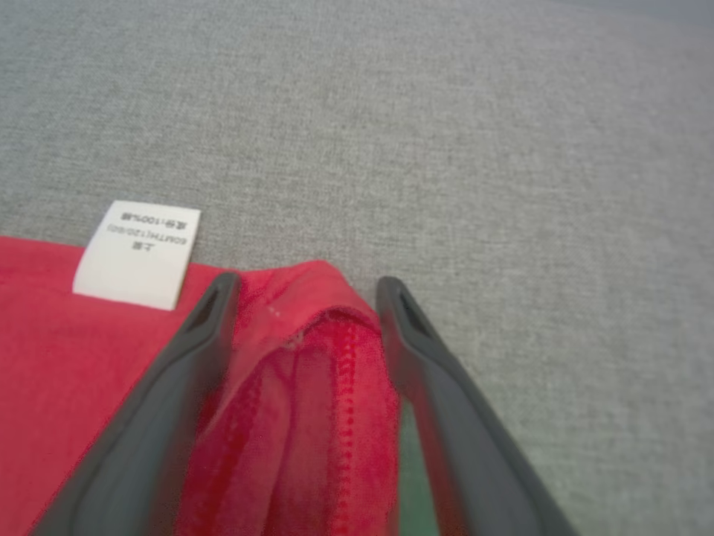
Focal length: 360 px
width of the care label:
2.9 centimeters
